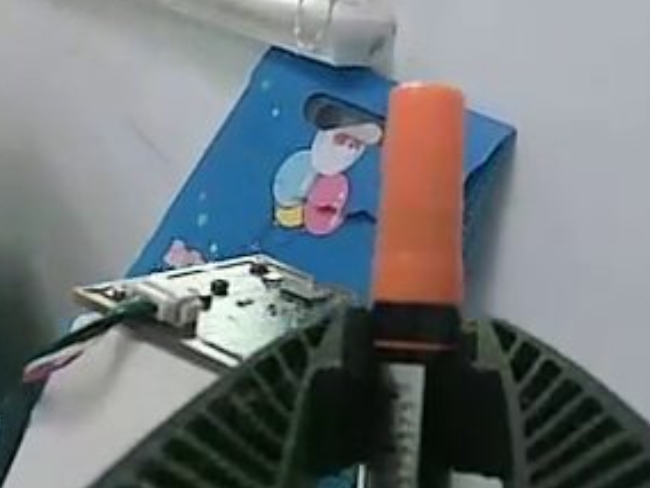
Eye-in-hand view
Query: Distance from camera to the spot at pixel (156,90): does it exceed 30 cm? (yes/no)
Result: yes
Query: What's the camera depth reading for the spot at pixel (367,386)? Report lengths in centimeters.
Result: Along the camera's viewing axis, the spot at pixel (367,386) is 12.3 cm out.
Query: How far away does the spot at pixel (337,397) sit from the point where this was shot? Report lengths in centimeters.
Result: The spot at pixel (337,397) lies at roughly 11.8 cm from the camera.
